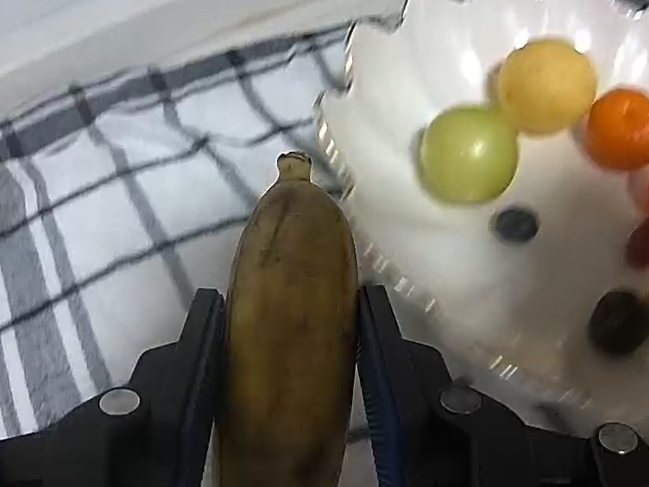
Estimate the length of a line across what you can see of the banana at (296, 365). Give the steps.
Real size ≈ 2.6 cm
Opposite edges: (225, 358), (353, 371)
Size in pixels = √((353 - 225)² + (371 - 358)²) = 129 px
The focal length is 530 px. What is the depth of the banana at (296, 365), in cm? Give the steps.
Distance from the camera = focal length × real size / size in pixels = 530 × 2.6 / 129 = 10.7 cm
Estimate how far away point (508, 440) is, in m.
0.066
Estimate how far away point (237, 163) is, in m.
0.302
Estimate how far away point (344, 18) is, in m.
0.404
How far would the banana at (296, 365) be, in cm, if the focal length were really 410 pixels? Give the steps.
Distance from the camera = focal length × real size / size in pixels = 410 × 2.6 / 129 = 8.3 cm
